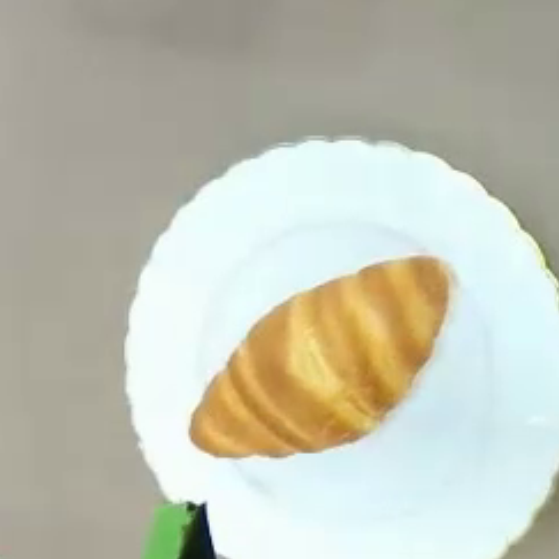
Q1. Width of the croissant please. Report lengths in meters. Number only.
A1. 0.067

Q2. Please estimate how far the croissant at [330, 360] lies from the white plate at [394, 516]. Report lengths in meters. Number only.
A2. 0.091

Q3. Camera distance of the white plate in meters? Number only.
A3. 0.385

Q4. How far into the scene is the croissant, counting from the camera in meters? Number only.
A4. 0.347

